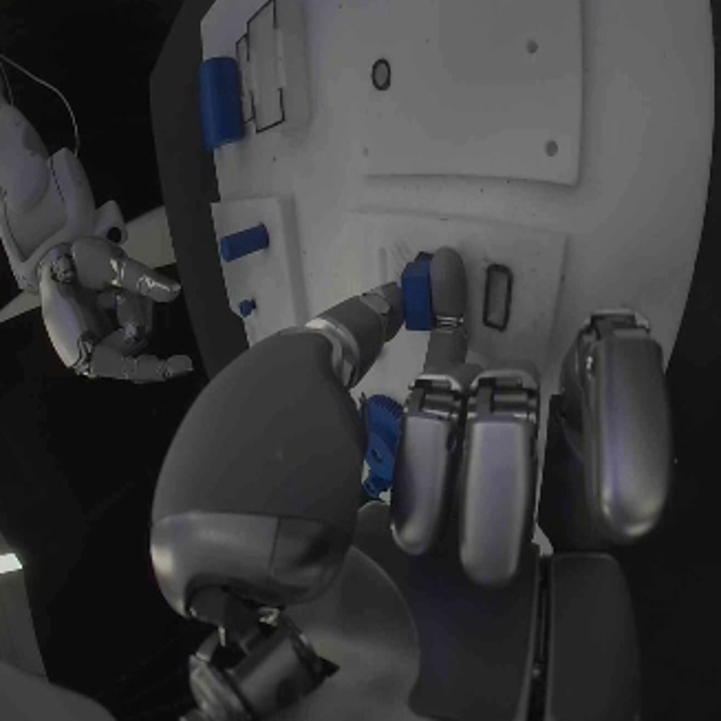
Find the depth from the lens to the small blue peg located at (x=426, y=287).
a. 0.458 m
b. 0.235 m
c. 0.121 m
c.
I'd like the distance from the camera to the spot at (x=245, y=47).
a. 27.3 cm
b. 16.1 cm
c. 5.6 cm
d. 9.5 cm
b.
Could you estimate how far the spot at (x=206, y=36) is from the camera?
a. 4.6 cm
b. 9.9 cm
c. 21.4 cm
c.
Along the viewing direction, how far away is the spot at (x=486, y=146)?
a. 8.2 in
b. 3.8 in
b.
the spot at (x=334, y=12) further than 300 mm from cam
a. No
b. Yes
a.
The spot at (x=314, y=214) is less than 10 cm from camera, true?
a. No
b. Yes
a.
